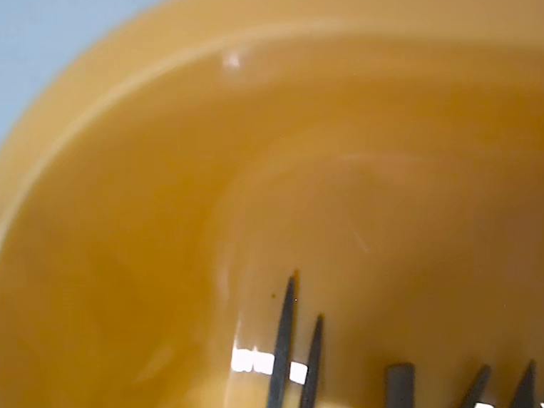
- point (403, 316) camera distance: 11cm
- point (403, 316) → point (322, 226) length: 3cm
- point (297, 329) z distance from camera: 11cm
